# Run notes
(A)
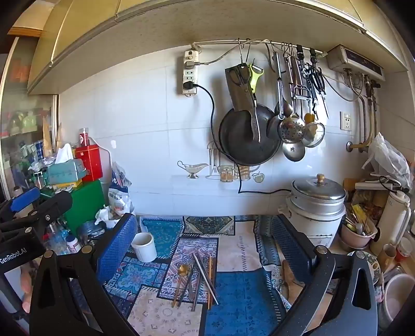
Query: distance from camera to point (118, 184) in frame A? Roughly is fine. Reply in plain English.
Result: Maybe 0.63 m.
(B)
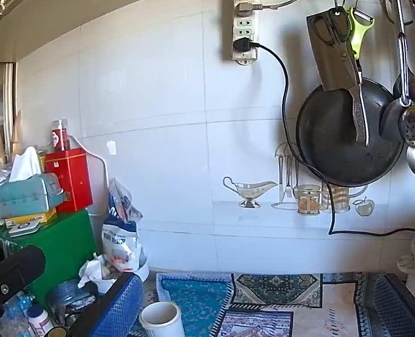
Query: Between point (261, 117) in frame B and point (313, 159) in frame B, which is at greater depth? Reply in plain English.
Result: My answer is point (261, 117) in frame B.
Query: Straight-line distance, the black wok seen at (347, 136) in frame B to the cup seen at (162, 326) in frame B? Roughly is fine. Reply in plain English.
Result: Just about 0.53 m.
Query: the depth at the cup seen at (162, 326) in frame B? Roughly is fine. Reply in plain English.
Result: 0.48 m, roughly.
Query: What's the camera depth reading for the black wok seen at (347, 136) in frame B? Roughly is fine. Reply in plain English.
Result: It's 0.49 m away.
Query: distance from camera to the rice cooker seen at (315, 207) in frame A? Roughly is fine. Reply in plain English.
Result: About 0.41 m.
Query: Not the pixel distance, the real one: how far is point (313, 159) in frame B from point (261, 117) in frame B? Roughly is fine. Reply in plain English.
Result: Straight line: 0.16 m.
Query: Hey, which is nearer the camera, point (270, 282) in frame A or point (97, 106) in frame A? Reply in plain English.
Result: I'd say point (270, 282) in frame A.
